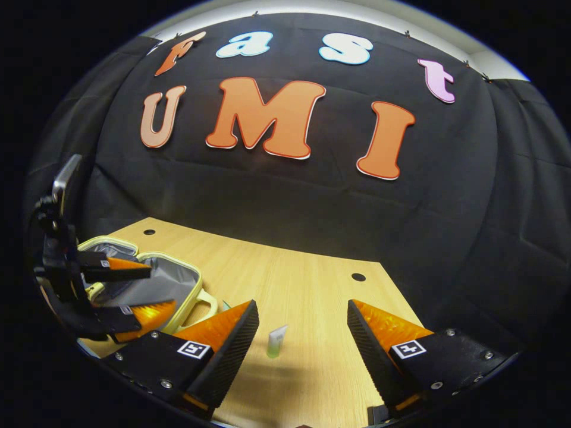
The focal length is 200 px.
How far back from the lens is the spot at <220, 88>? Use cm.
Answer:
49.5 cm.
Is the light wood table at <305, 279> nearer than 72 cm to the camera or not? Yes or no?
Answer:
Yes.
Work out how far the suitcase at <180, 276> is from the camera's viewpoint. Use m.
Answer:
0.406 m.
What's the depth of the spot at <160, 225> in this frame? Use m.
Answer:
0.701 m.
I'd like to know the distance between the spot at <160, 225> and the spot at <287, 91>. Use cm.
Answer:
76.4 cm.
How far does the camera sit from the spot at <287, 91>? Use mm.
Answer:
485 mm.
